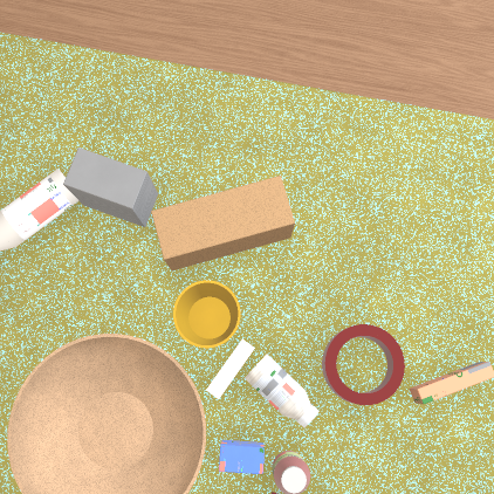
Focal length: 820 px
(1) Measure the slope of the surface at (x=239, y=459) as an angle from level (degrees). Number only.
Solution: 0
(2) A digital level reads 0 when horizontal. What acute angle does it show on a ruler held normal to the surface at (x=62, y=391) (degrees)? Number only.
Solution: 53
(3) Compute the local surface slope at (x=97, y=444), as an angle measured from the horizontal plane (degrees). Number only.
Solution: 0
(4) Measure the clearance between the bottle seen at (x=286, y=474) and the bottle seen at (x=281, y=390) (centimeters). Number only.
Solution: 3.5
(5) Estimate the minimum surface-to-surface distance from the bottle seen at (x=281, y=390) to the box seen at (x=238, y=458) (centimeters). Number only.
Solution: 4.5
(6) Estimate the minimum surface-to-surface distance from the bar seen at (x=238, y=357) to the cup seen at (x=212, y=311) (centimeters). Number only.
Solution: 2.1
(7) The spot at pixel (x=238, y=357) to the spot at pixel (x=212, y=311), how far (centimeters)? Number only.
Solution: 7.3
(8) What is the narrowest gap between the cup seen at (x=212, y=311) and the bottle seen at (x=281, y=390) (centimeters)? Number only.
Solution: 5.3
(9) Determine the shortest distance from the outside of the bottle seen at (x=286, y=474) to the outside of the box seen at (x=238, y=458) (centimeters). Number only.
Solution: 1.3
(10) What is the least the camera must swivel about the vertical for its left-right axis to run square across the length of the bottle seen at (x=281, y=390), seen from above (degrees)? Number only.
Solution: 46
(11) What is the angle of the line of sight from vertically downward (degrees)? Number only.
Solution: 9
